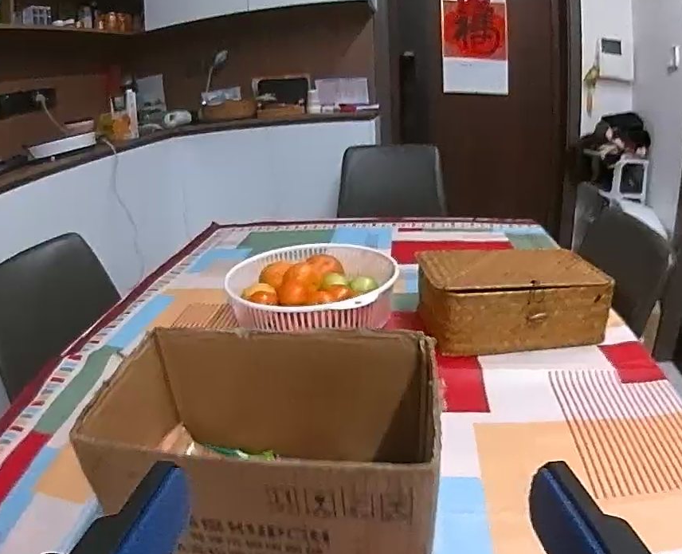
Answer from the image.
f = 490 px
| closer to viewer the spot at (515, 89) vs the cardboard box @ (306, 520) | The cardboard box @ (306, 520). |
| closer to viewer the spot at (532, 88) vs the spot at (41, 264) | The spot at (41, 264). |
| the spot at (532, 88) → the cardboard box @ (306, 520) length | 249 cm. |
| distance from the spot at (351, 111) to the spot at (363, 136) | 14 cm. |
